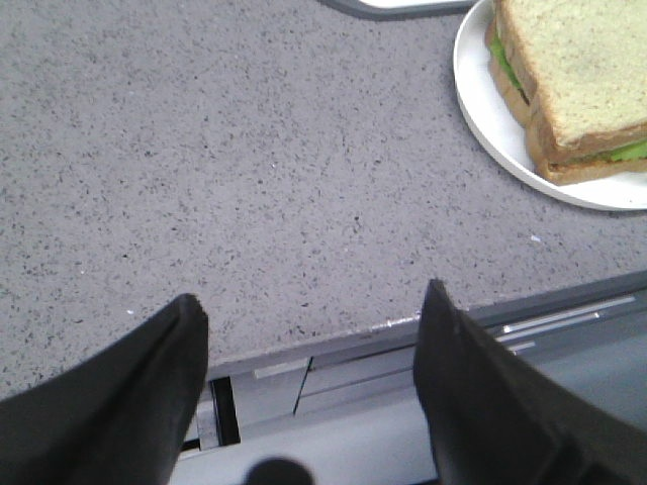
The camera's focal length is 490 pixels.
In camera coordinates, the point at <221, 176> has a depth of 290 mm.
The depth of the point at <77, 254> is 263 mm.
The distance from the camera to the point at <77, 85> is 309 mm.
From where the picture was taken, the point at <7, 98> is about 301 mm away.
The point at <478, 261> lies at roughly 279 mm from the camera.
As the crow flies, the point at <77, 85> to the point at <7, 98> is 40 mm.
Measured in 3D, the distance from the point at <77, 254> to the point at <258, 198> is 99 mm.
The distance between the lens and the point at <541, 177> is 293 mm.
